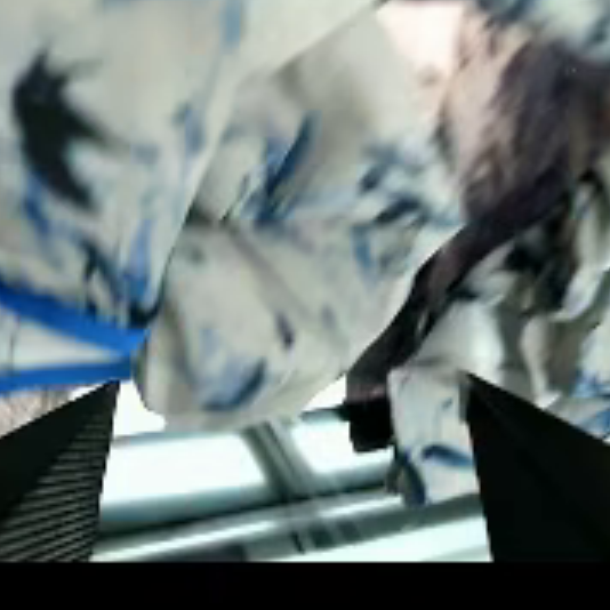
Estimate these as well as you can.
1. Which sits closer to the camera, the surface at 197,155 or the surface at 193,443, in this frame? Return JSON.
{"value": "surface at 197,155"}
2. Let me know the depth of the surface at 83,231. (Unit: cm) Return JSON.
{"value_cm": 22.5}
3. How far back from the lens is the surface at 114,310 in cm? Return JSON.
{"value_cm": 23.8}
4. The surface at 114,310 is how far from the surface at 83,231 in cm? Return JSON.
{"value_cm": 2.6}
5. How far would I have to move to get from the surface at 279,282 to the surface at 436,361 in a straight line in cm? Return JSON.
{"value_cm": 6.4}
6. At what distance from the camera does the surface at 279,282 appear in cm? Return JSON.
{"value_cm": 24.9}
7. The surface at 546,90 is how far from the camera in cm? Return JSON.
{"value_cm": 25.8}
